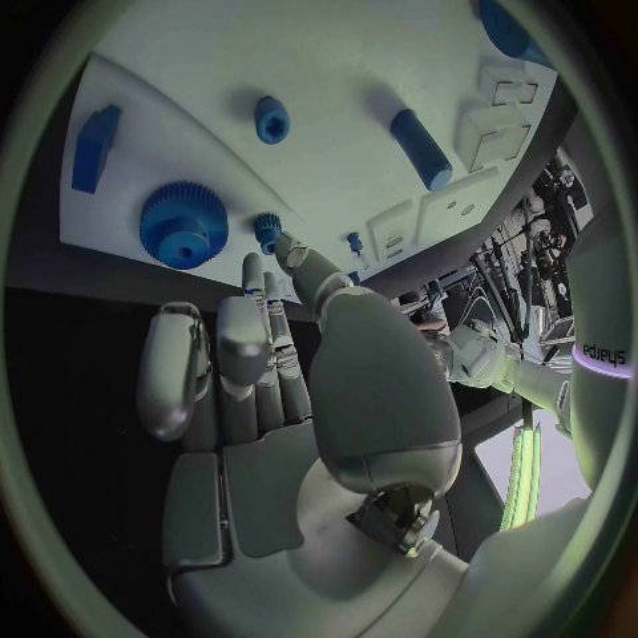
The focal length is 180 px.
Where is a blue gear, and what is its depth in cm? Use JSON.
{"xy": [184, 221], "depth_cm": 8.1}
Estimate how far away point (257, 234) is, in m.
0.13
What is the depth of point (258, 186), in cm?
10.1
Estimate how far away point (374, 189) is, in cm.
13.3
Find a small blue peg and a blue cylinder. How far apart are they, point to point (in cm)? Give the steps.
Small blue peg: pixel (267, 229), depth ≈ 12.3 cm
Blue cylinder: pixel (420, 146), depth ≈ 6.2 cm
Difference in the image plane ≈ 8.7 cm
Depth difference = 12.3 - 6.2 = 6.1 cm
Straight-line distance = √(difference in the image plane² + depth difference²) = √(8.7² + 6.1²) = 10.6 cm
